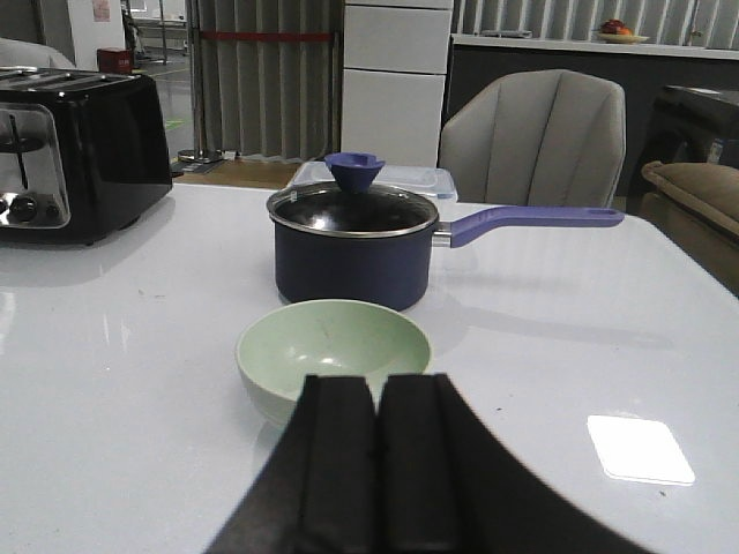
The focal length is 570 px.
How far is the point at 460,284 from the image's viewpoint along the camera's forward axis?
634 mm

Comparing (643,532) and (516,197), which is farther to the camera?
(516,197)

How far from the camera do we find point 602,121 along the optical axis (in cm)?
144.0

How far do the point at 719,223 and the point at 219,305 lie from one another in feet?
4.30

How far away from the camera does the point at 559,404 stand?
44.2 cm

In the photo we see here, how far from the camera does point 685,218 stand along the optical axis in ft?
5.12

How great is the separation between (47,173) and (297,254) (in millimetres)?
312

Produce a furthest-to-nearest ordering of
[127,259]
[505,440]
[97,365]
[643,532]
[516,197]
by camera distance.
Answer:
[516,197]
[127,259]
[97,365]
[505,440]
[643,532]

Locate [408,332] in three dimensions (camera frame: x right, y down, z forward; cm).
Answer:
(3.2, 5.2, 42.5)

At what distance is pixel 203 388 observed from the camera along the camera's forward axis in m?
0.44

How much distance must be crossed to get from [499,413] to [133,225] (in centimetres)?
53.4

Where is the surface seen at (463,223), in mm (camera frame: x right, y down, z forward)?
(99, -41, 574)

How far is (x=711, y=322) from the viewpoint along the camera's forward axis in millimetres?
582

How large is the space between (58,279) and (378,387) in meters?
0.37

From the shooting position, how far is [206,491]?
1.129 feet

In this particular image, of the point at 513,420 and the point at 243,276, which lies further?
the point at 243,276

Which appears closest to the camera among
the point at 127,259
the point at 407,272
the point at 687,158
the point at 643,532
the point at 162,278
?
the point at 643,532

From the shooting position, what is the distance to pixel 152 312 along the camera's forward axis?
53.9cm

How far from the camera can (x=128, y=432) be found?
38.8 cm

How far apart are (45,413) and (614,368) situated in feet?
1.47

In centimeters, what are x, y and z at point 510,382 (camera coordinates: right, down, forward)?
(11.9, 9.7, 46.6)

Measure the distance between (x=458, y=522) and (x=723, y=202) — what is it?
160.5 centimetres
